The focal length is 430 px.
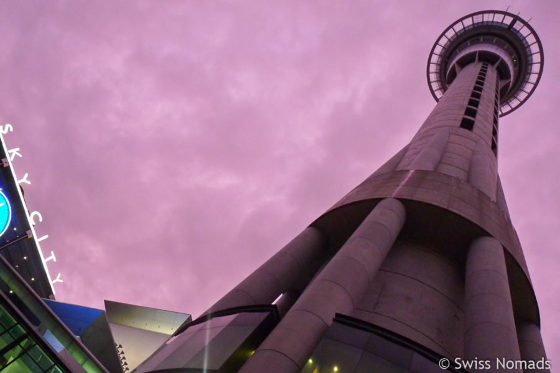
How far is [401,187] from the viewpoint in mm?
23531

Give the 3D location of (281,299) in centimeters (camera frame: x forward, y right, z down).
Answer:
(2897, 11, 768)

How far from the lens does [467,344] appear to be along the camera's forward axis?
15766 mm

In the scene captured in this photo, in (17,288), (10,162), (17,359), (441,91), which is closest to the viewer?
(17,359)

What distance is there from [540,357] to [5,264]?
30578mm

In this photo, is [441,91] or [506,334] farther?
[441,91]

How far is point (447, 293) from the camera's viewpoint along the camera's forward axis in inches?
838

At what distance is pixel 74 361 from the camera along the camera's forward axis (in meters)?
25.4

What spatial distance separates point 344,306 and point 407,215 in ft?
30.2

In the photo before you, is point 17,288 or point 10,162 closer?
point 17,288

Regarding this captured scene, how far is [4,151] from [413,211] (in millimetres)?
44902

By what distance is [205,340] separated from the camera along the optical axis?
1558cm

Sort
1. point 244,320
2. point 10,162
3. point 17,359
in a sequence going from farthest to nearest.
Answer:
1. point 10,162
2. point 17,359
3. point 244,320

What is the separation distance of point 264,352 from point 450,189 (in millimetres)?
14766

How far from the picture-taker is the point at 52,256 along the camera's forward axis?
181ft

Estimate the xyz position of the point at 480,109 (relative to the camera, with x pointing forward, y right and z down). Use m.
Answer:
(42.16, 19.81, -7.61)

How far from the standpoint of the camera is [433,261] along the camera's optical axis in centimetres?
2280

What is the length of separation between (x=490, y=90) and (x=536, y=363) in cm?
3638

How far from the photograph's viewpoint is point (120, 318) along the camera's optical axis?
5312 cm

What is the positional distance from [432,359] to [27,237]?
50.3 meters

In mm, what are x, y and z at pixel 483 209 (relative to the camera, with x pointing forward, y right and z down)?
(22516, 10744, 1201)

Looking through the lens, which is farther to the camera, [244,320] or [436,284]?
[436,284]

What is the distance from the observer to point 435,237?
76.1 feet
